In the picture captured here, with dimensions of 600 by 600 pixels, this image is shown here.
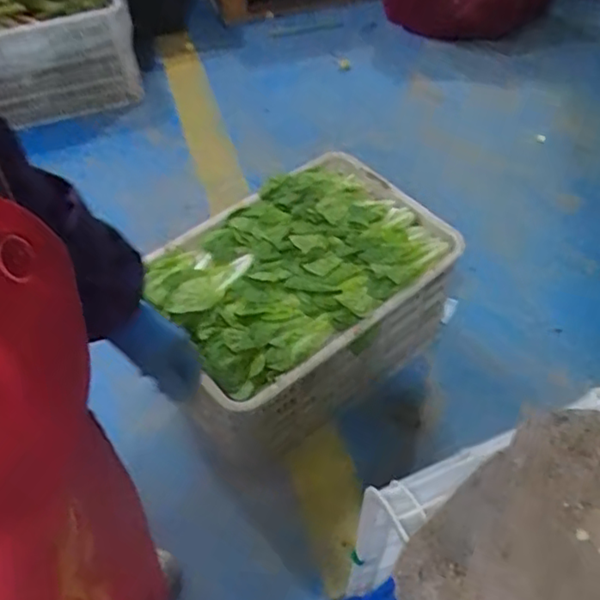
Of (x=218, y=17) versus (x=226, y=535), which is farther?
(x=218, y=17)

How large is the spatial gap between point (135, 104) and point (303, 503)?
1.203m

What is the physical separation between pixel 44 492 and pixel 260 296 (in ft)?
2.898

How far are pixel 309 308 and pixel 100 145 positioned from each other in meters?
0.984

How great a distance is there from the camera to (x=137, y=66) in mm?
1758

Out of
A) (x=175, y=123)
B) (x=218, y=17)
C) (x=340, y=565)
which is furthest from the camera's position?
(x=218, y=17)

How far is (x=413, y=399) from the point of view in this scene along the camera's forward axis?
133.9 cm

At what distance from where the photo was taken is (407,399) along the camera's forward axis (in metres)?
1.342

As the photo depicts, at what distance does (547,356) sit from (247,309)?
0.778m

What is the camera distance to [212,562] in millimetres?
1156

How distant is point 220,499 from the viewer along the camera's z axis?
1.214 meters

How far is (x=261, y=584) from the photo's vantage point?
1148 millimetres

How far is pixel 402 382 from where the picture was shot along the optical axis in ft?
4.433

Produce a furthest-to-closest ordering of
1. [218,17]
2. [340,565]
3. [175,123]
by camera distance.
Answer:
[218,17], [175,123], [340,565]

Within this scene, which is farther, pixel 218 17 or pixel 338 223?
pixel 218 17

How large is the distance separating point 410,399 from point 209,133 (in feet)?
3.104

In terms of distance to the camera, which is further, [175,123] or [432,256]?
[175,123]

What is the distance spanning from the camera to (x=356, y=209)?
4.058ft

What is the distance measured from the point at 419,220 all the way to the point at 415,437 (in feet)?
1.518

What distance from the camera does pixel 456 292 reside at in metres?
1.480

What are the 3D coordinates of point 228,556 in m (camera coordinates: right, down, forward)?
(-0.136, 0.488, 1.164)

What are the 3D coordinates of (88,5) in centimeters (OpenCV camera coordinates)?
(-55.9, -78.0, 162.3)

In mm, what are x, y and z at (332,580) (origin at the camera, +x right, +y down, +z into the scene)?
(61, 528, 1151)
